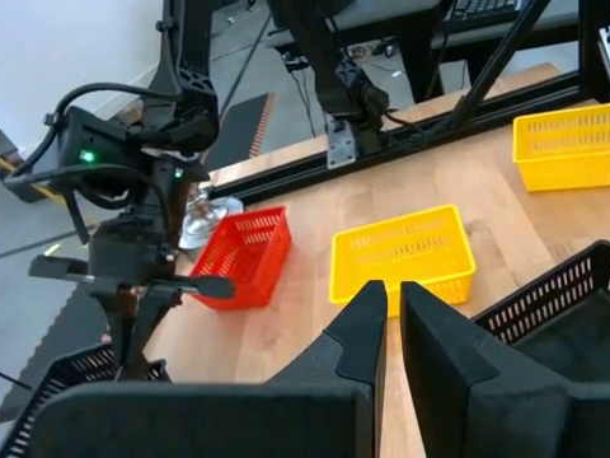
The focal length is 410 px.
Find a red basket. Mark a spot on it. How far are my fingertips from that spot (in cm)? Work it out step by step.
Where the fingertips would meet: at (392, 305), depth ≈ 11.0 cm
Red basket: at (244, 253), depth ≈ 63.7 cm
Ahead = object depth - fingertip depth = 63.7 - 11.0 = 52.7 cm
Right of the fingertips ≈ -17.9 cm
Down from the fingertips ≈ 1.3 cm
Straight-line distance = sqrt(ahead^2 + right^2 + down^2) = sqrt(52.7^2 + (-17.9)^2 + 1.3^2) = 55.7 cm
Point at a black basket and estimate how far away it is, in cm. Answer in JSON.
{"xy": [603, 319], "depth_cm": 37.7}
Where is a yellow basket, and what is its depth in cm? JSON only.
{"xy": [597, 138], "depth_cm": 55.5}
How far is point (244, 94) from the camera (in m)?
4.186
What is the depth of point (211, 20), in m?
0.428
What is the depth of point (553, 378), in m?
0.060
